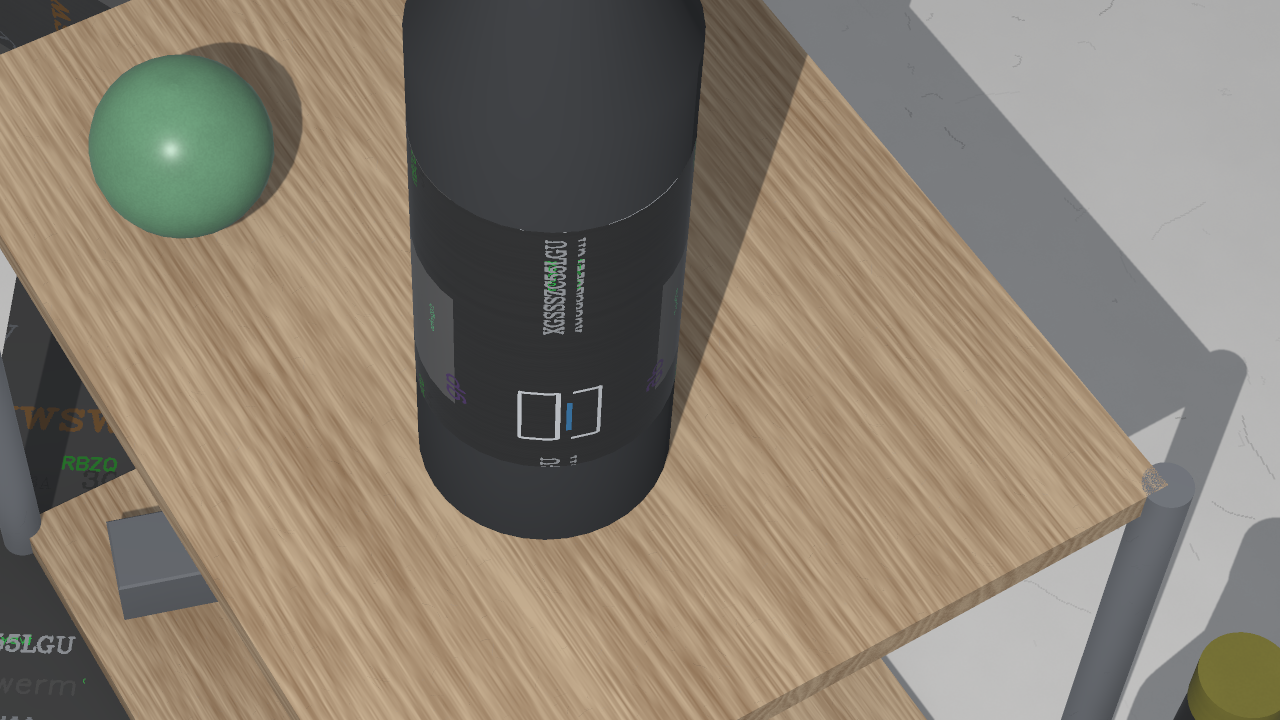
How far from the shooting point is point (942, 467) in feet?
2.927

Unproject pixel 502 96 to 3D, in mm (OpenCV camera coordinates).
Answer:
(-33, -64, 714)

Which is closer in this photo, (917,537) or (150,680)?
(917,537)

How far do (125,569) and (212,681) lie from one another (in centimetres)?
5.5

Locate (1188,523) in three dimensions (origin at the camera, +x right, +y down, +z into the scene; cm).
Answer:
(22.5, 6.7, 121.4)

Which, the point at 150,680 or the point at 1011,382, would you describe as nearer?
the point at 1011,382

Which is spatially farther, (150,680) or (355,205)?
(150,680)

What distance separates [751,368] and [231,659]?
326 mm

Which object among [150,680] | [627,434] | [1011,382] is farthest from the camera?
[150,680]

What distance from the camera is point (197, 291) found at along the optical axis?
3.012ft

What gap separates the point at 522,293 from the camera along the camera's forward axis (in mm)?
771

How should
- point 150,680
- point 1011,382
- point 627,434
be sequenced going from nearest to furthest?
1. point 627,434
2. point 1011,382
3. point 150,680

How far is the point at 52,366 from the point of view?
1.235 meters

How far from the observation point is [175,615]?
1.158 meters

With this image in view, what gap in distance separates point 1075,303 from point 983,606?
159 mm

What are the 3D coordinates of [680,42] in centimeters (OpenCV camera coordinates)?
(1.0, -7.8, 72.6)

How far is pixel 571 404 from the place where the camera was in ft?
2.670

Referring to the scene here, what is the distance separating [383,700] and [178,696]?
1.041 ft

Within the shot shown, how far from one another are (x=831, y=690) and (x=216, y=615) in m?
0.242

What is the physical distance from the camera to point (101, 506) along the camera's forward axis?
3.886ft

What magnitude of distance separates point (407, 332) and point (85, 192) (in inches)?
4.57

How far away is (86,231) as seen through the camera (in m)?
0.929

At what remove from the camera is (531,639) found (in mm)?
853
